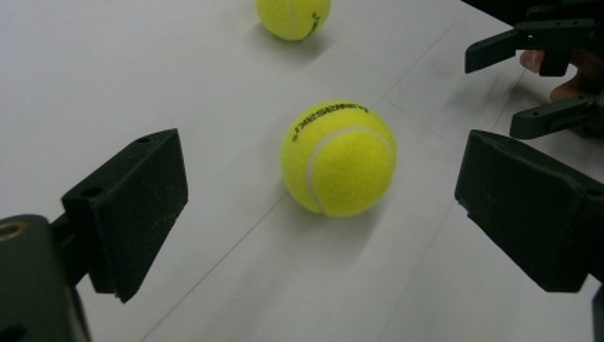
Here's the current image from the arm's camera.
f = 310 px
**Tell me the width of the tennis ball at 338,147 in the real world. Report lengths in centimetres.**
6.1 cm

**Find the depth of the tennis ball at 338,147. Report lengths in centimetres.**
15.1 cm

